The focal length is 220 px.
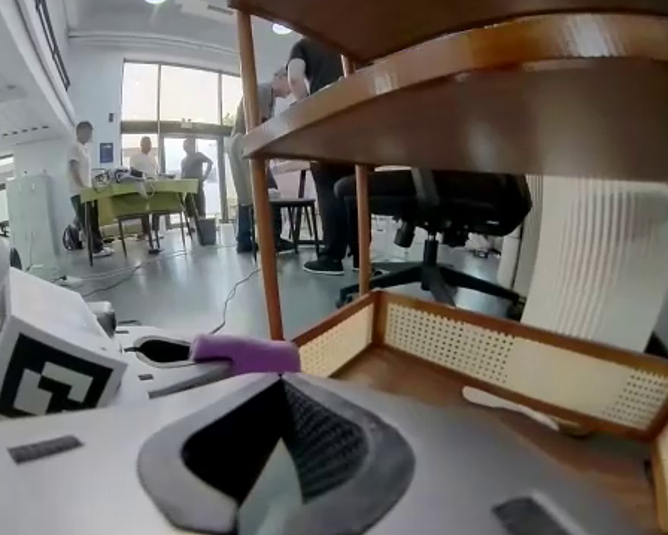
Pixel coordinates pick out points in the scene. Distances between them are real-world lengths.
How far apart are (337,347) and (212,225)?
2029 mm

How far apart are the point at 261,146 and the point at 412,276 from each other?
2.288 ft

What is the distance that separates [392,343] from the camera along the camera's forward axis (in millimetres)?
474

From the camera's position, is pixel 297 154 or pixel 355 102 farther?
pixel 297 154

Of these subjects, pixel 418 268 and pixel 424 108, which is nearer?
pixel 424 108

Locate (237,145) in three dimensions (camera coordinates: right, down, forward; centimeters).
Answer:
(-48.6, -65.8, 103.0)

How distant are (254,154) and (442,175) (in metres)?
0.48

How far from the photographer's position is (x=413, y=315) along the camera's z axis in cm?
43.2

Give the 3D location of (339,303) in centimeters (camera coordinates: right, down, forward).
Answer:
(1.9, 11.8, 74.6)

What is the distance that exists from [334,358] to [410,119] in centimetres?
36.9

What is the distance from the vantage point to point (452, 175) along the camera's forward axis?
514mm

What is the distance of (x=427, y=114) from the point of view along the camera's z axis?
5.64 inches

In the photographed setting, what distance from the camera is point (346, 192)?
0.63 metres

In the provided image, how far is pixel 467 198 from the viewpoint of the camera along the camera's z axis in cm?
51.6

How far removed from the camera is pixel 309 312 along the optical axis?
74.9 centimetres

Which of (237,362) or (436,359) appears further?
(436,359)

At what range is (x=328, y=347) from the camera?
1.235ft

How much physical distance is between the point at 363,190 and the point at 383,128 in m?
0.22

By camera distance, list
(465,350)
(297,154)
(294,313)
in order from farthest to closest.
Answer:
1. (294,313)
2. (465,350)
3. (297,154)

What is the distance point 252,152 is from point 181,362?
21.3 cm

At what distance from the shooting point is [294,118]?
0.527ft

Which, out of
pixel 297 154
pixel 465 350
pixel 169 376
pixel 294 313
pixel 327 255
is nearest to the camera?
pixel 169 376

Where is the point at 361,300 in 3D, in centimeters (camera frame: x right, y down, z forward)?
(5.3, 6.2, 43.0)
